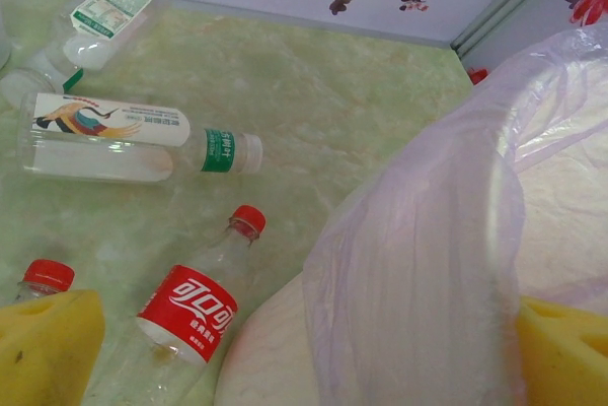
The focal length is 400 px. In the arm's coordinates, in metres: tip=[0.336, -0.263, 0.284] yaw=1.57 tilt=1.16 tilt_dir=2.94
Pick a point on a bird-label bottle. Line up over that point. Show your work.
Bird-label bottle: at (111, 138)
Going straight down, the gripper lands at: (138, 383)
Offset right in the image ≈ -0.065 m
Offset up in the image ≈ 0.162 m
Image right, in the arm's axes = (cos(yaw), sin(yaw)) = (cos(1.57), sin(1.57)) = (0.001, 1.000)
Image up, in the arm's axes = (-sin(yaw), cos(yaw)) = (-1.000, 0.001)
Move = offset right × image right + offset up × image up = -0.065 × (0.001, 1.000) + 0.162 × (-1.000, 0.001) = (-0.162, -0.065) m
New position = tip + move = (0.336, -0.263) + (-0.162, -0.065) = (0.174, -0.328) m
Distance to move = √((-0.162)² + (-0.065)²) = 0.175 m
Lined up before the move (within 0.02 m)? 0.175 ≥ 0.02, so no
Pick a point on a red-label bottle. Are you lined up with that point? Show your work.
Red-label bottle: at (188, 311)
Going straight down, the gripper lands at: (138, 383)
Offset right in the image ≈ 0.017 m
Offset up in the image ≈ 0.042 m
Image right, in the arm's axes = (cos(yaw), sin(yaw)) = (cos(1.57), sin(1.57)) = (0.001, 1.000)
Image up, in the arm's axes = (-sin(yaw), cos(yaw)) = (-1.000, 0.001)
Move = offset right × image right + offset up × image up = 0.017 × (0.001, 1.000) + 0.042 × (-1.000, 0.001) = (-0.042, 0.017) m
New position = tip + move = (0.336, -0.263) + (-0.042, 0.017) = (0.294, -0.246) m
Distance to move = √((-0.042)² + 0.017²) = 0.045 m
Lined up (within 0.02 m)? 0.045 ≥ 0.02, so no
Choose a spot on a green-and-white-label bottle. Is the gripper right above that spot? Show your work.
Green-and-white-label bottle: at (111, 5)
Going straight down, the gripper lands at: (138, 383)
Offset right in the image ≈ -0.103 m
Offset up in the image ≈ 0.315 m
Image right, in the arm's axes = (cos(yaw), sin(yaw)) = (cos(1.57), sin(1.57)) = (0.001, 1.000)
Image up, in the arm's axes = (-sin(yaw), cos(yaw)) = (-1.000, 0.001)
Move = offset right × image right + offset up × image up = -0.103 × (0.001, 1.000) + 0.315 × (-1.000, 0.001) = (-0.315, -0.103) m
New position = tip + move = (0.336, -0.263) + (-0.315, -0.103) = (0.021, -0.366) m
Distance to move = √((-0.315)² + (-0.103)²) = 0.331 m
Lined up (within 0.02 m)? 0.331 ≥ 0.02, so no
